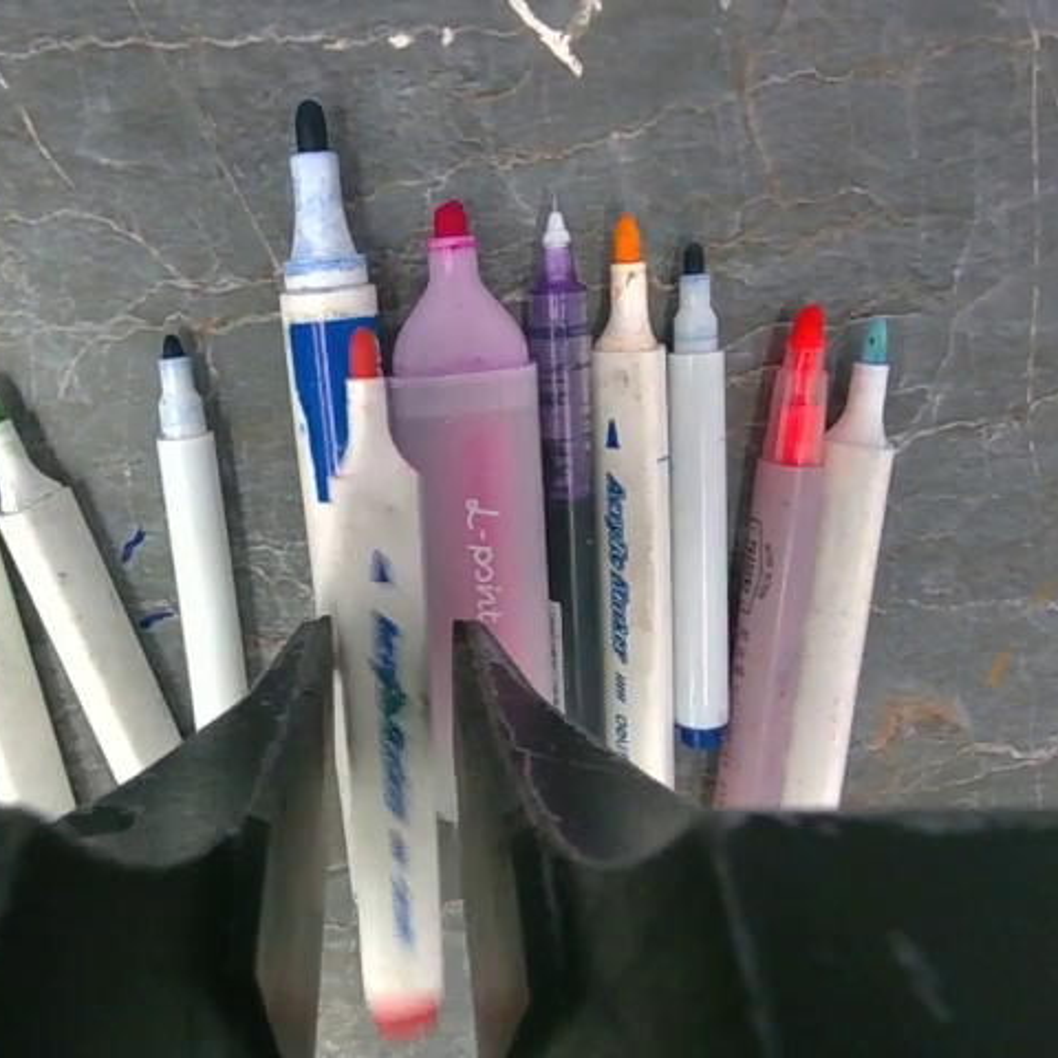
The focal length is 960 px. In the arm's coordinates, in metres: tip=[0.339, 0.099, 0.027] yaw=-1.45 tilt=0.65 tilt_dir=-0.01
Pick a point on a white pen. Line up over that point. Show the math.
White pen: pixel (699, 369)
Spot straight below the gripper: (394, 639)
Error right in the image ~ 0.049 m
Error up in the image ~ 0.040 m
Image right, in the arm's axes = (cos(yaw), sin(yaw)) = (cos(-1.45), sin(-1.45)) = (0.121, -0.993)
Image up, in the arm's axes = (-sin(yaw), cos(yaw)) = (0.993, 0.121)
Move = error right * image right + error up * image up = 0.049 * (0.121, -0.993) + 0.040 * (0.993, 0.121) = (0.046, -0.044) m
Target = tip + move = (0.339, 0.099) + (0.046, -0.044) = (0.385, 0.055) m
Distance to move = sqrt(0.046**2 + (-0.044)**2) = 0.064 m
Lined up already (within 0.02 m)? 0.064 >= 0.02, so no
